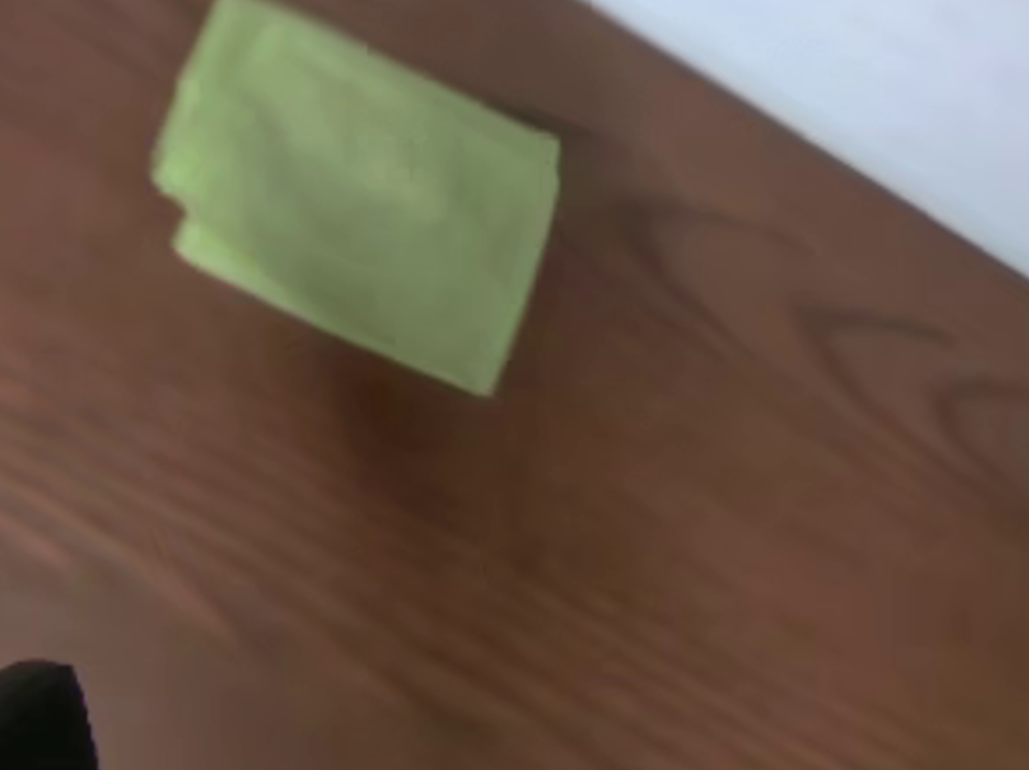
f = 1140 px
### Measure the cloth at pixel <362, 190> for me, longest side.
16.0 centimetres

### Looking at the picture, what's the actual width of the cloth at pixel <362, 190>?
11.4 centimetres

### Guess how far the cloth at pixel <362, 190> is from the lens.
46.1 centimetres

